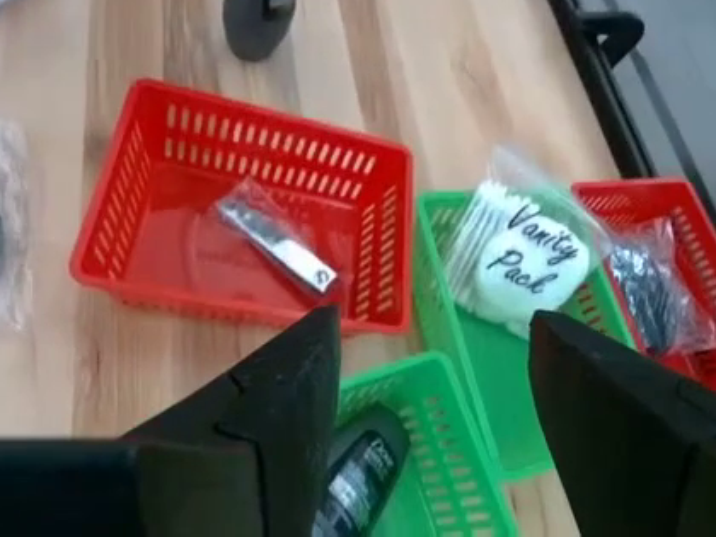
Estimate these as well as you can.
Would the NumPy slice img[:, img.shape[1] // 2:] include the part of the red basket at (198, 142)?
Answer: no
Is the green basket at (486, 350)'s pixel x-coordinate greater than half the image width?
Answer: yes
